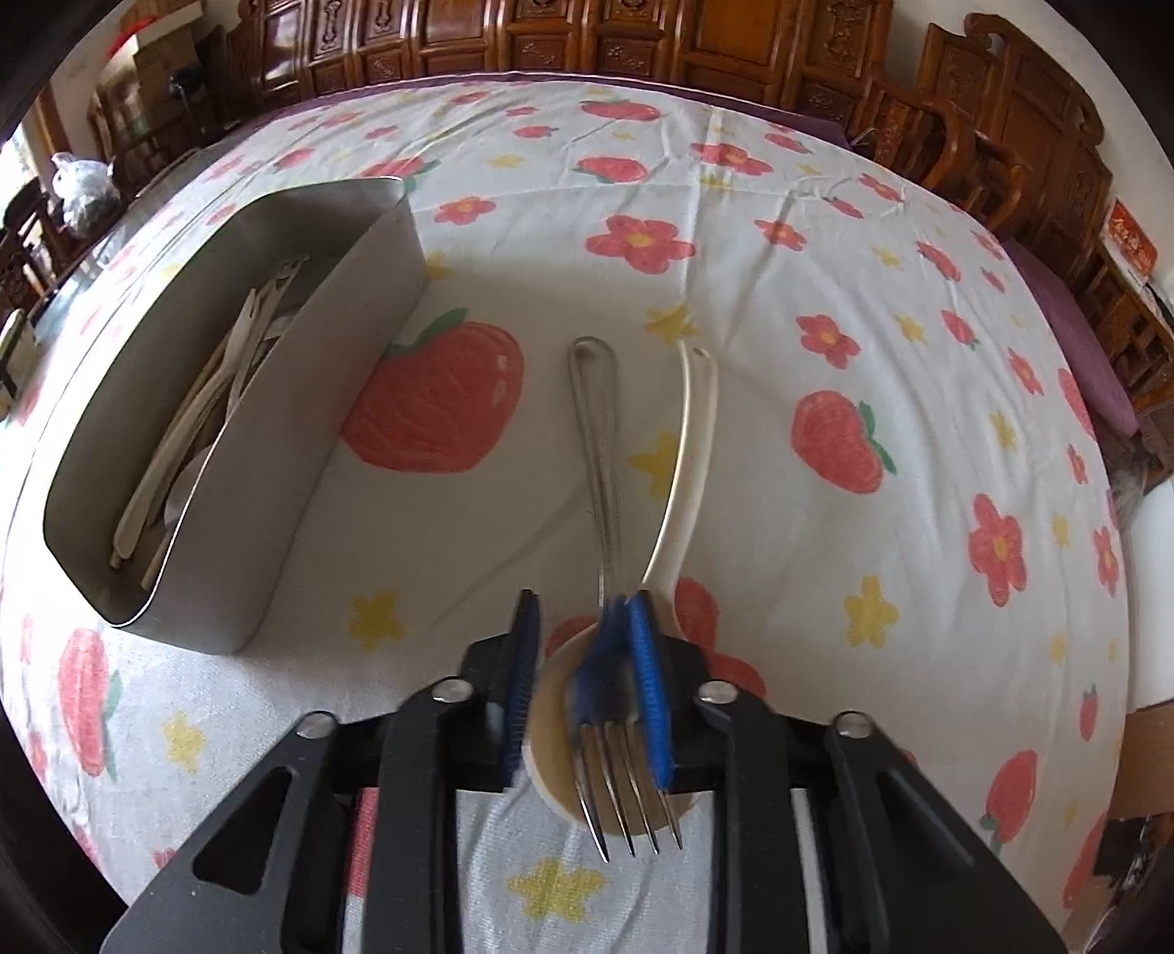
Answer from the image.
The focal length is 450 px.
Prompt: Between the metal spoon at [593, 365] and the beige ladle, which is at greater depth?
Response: the metal spoon

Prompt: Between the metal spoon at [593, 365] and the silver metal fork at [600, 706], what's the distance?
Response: 127 mm

